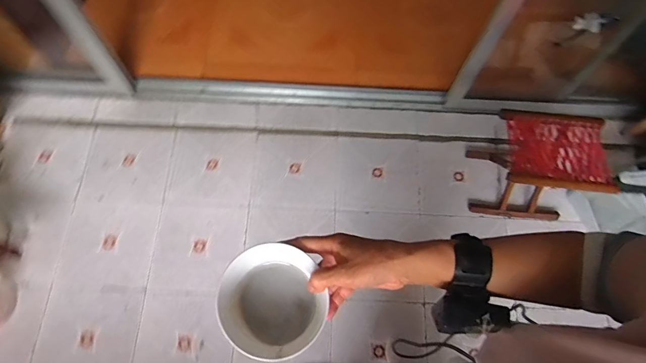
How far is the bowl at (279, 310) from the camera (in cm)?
43.4
